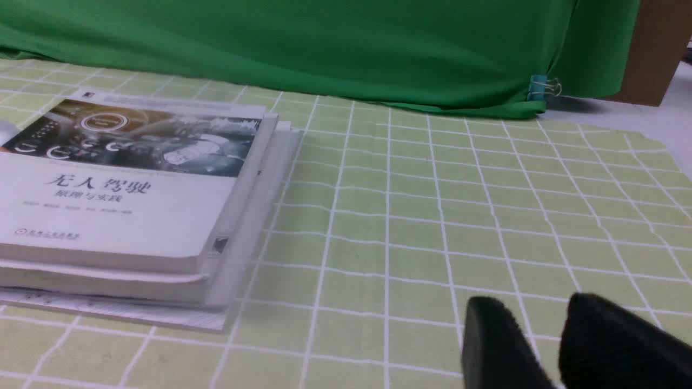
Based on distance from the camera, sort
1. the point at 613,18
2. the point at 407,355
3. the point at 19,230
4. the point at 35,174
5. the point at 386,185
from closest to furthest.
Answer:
the point at 407,355 → the point at 19,230 → the point at 35,174 → the point at 386,185 → the point at 613,18

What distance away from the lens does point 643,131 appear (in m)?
0.611

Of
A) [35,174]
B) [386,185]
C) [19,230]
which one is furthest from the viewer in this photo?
[386,185]

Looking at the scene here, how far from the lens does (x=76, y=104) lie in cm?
46.5

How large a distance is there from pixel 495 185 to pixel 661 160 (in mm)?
218

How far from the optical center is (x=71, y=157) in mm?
394

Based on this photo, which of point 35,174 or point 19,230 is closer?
point 19,230

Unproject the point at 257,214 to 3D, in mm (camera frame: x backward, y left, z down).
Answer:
(-388, 79, 9)

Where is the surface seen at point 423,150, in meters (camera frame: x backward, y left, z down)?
(-0.524, -0.071, -0.057)

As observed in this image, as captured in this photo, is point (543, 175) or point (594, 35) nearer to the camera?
point (543, 175)

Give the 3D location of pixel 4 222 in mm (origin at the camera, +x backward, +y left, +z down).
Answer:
(-321, 230, 13)

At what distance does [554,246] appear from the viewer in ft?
1.291

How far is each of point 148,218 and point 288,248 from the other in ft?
0.322

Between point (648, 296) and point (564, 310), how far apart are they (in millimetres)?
71

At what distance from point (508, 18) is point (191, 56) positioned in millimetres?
397

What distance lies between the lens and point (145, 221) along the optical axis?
334mm

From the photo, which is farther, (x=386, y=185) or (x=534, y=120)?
(x=534, y=120)

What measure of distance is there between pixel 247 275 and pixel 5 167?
210mm

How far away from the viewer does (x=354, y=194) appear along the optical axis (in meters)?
0.436

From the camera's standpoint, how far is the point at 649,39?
0.632 meters

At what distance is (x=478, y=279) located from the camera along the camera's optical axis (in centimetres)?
35.2

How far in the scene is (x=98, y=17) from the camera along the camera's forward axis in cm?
62.8

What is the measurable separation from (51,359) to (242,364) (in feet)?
0.340
